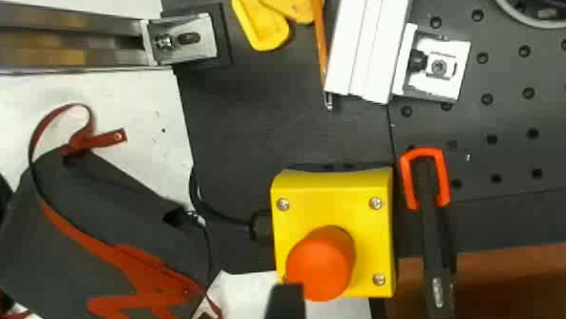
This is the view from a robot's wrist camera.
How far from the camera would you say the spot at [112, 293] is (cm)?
Around 129.0 centimetres

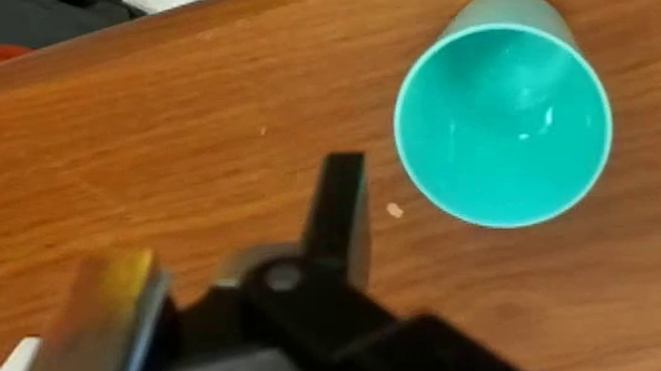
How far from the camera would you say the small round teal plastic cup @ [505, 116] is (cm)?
Around 27.8 centimetres

